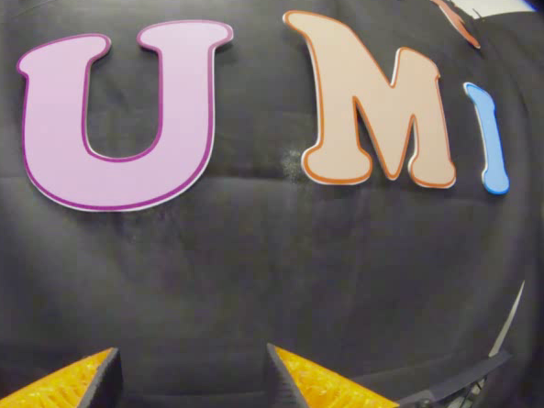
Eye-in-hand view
farther target (the spot at pixel 424,189, the spot at pixel 239,406) ... the spot at pixel 424,189
the spot at pixel 340,38 to the spot at pixel 404,144 straight line ... 20.1 centimetres
camera-to-spot at pixel 105,207 distance ... 32.4 centimetres
closer to viewer the spot at pixel 404,144 vs the spot at pixel 128,374 ... the spot at pixel 128,374
range to the spot at pixel 340,38 ... 38.0 centimetres
